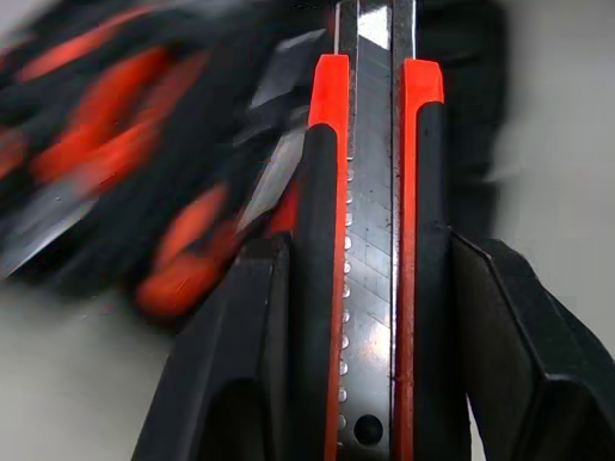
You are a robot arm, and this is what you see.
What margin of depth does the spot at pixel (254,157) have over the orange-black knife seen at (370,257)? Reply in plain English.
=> Estimated 0.125 meters.
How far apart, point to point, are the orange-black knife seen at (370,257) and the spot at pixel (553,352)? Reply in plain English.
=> Approximately 0.040 meters.
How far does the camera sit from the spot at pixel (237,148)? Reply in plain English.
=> Close to 0.219 meters.
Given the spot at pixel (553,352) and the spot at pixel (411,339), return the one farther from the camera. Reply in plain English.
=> The spot at pixel (411,339) is more distant.
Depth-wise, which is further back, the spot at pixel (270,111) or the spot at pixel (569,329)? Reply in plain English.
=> The spot at pixel (270,111) is more distant.
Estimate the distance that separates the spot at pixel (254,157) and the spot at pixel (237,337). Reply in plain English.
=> Approximately 0.162 meters.
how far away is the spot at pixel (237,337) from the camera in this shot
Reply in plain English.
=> The spot at pixel (237,337) sits about 0.064 meters away.
